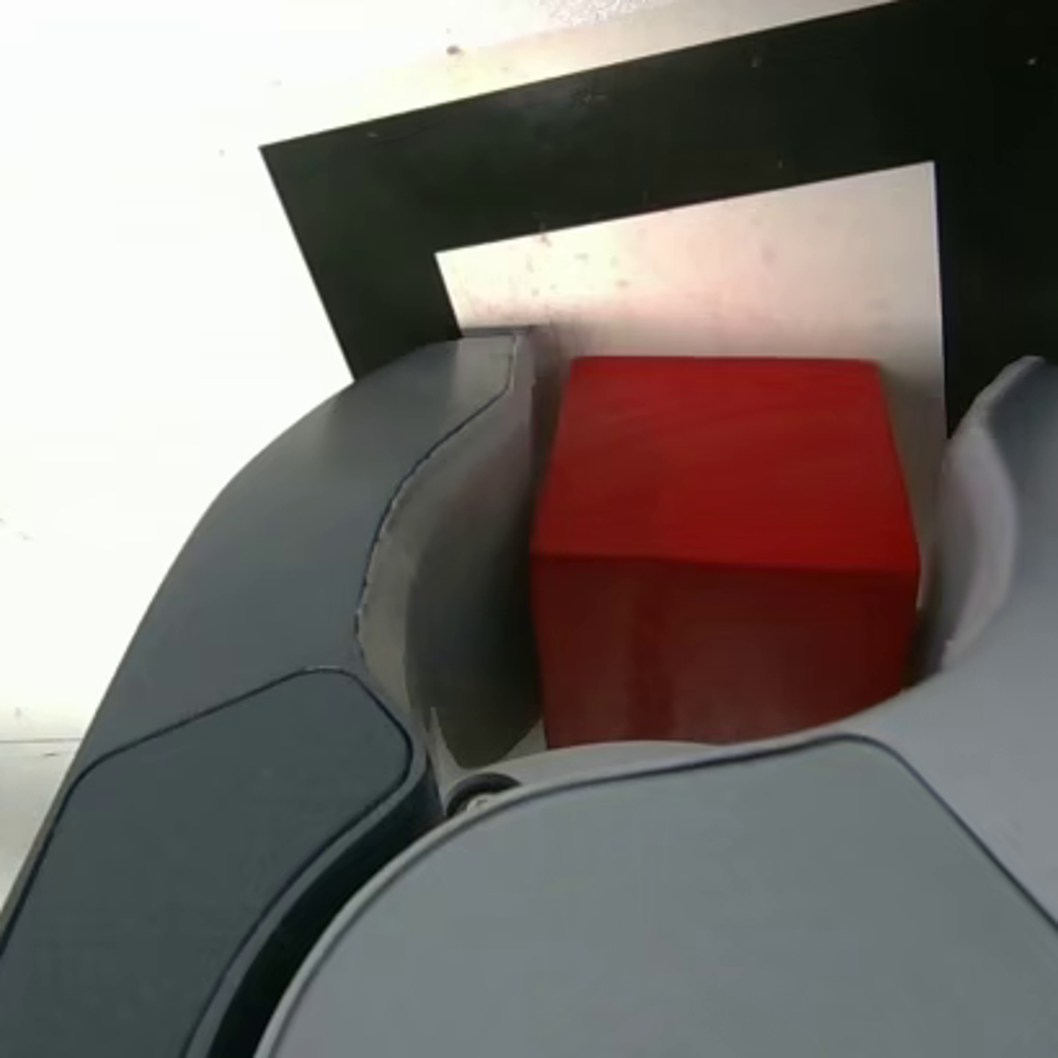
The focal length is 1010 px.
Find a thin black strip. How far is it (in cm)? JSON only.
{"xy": [984, 78], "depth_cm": 10.9}
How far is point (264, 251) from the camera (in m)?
0.137
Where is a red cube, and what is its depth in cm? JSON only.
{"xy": [721, 553], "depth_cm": 10.6}
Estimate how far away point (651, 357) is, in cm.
13.5
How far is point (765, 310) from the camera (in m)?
0.129
